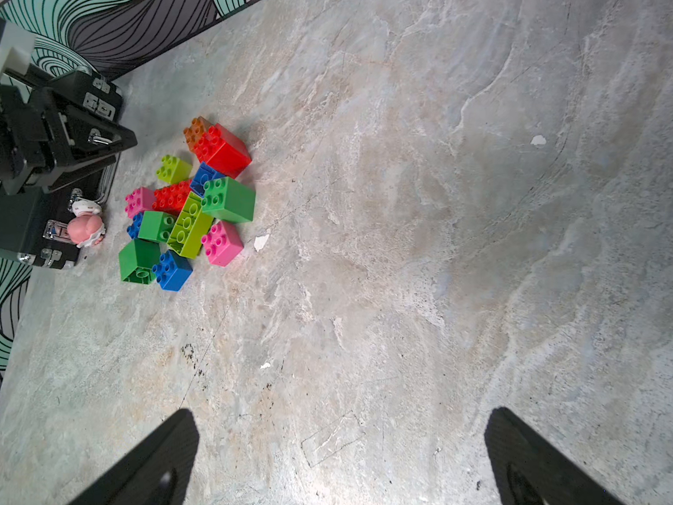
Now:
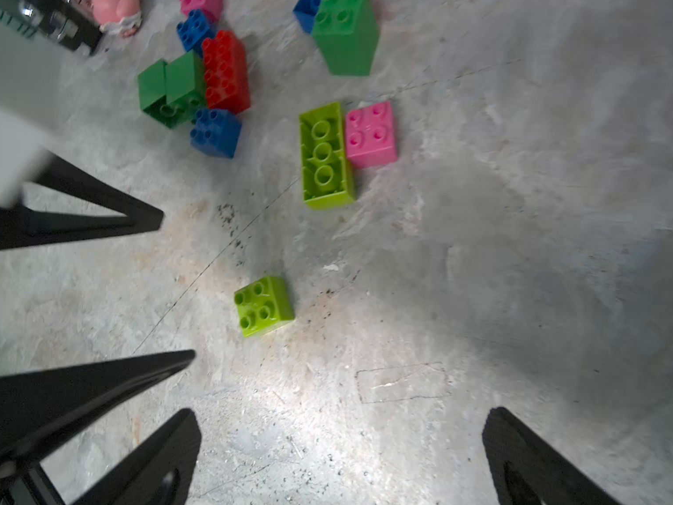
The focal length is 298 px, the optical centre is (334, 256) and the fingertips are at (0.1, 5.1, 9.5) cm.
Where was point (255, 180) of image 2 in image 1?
[202, 318]
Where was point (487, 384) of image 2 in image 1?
[384, 415]
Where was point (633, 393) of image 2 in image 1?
[469, 381]
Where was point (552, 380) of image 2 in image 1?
[421, 394]
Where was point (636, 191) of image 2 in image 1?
[426, 239]
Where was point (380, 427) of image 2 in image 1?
[327, 482]
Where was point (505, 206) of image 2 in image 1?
[358, 277]
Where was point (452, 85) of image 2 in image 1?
[306, 208]
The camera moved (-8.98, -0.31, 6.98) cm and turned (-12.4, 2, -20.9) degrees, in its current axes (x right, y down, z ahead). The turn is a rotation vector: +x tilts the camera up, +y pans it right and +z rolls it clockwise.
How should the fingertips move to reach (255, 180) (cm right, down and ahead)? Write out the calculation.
Same point in image 1: (202, 318)
Lens distortion: small
With the camera's turn undone = (202, 318) rotated by (12.4, -2, 20.9) degrees = (188, 201)
Disparity in x = 188 - 255 = -67 px
Pixels from centre = 188 - 334 = -146 px
Depth = (focal length × move right - pixels from centre × move ahead) / disparity = (298 × (-8.98) - (-146) × 6.98) / (-67) = (-2676.04 - (-1019.08)) / (-67) = -1656.96 / (-67) = 24.7 cm
Right of the camera ≈ -6.6 cm
Down from the camera ≈ -5.9 cm
Offset = (right, down, depth) - fingertips = (-6.6, -5.9, 24.7) - (0.1, 5.1, 9.5) = (-6.7, -11.0, 15.2) cm
Between the fingers? no
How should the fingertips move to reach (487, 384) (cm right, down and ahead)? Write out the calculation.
Same point in image 1: (384, 415)
Lens distortion: small
With the camera's turn undone = (384, 415) rotated by (12.4, -2, 20.9) degrees = (326, 345)
Disparity in x = 326 - 487 = -161 px
Pixels from centre = 326 - 334 = -8 px
Depth = (focal length × move right - pixels from centre × move ahead) / disparity = (298 × (-8.98) - (-8) × 6.98) / (-161) = (-2676.04 - (-55.84)) / (-161) = -2620.2 / (-161) = 16.3 cm
Right of the camera ≈ 8.4 cm
Down from the camera ≈ 6.6 cm
Offset = (right, down, depth) - fingertips = (8.4, 6.6, 16.3) - (0.1, 5.1, 9.5) = (8.3, 1.5, 6.8) cm
Between the fingers? no
